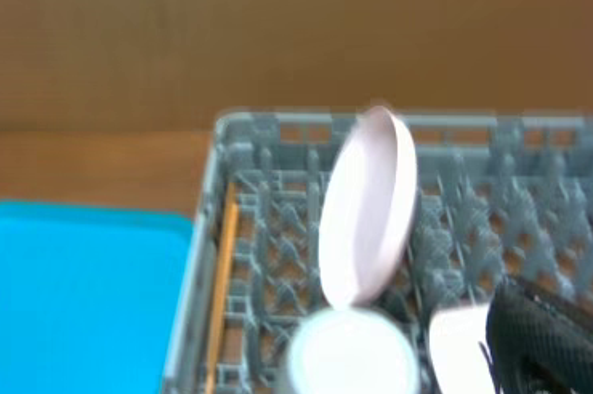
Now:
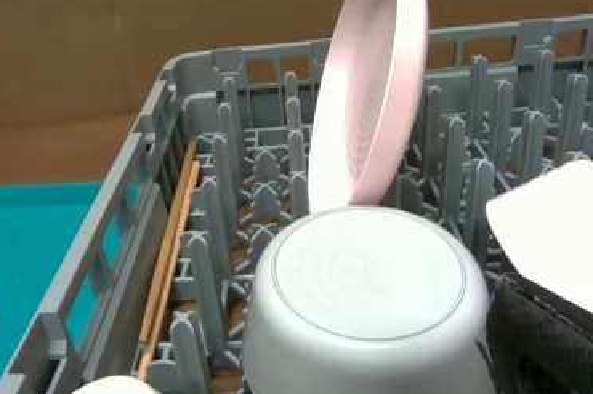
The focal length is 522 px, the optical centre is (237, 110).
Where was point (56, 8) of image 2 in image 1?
[121, 47]
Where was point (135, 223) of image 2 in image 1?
[203, 283]
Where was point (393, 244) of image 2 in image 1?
[371, 349]
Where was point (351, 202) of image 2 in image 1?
[352, 304]
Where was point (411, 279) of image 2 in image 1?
[378, 378]
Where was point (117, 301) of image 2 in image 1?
[196, 346]
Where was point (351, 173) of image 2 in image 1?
[351, 252]
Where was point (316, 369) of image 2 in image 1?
out of view
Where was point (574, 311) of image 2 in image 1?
on the gripper
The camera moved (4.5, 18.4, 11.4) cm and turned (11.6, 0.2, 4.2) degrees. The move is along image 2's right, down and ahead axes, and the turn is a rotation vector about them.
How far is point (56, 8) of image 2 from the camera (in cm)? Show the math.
In image 1: (121, 47)
Lens distortion: small
Without the rotation = (121, 47) rotated by (-11.6, -0.2, -4.2) degrees = (119, 162)
Parallax in y = 162 − 8 = 154 px
Pixels from centre = 162 − 110 = 52 px
Depth = (focal length × move down − pixels from centre × move ahead) / parallax = (522 × 18.4 − 52 × 11.4) / 154 = (9604.8 − 592.8) / 154 = 9012 / 154 = 58.5 cm
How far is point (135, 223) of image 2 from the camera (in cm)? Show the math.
In image 1: (203, 283)
Lens distortion: small
Without the rotation = (203, 283) rotated by (-11.6, -0.2, -4.2) degrees = (216, 413)
Parallax in y = 413 − 223 = 190 px
Pixels from centre = 413 − 110 = 303 px
Depth = (focal length × move down − pixels from centre × move ahead) / parallax = (522 × 18.4 − 303 × 11.4) / 190 = (9604.8 − 3454.2) / 190 = 6150.6 / 190 = 32.4 cm
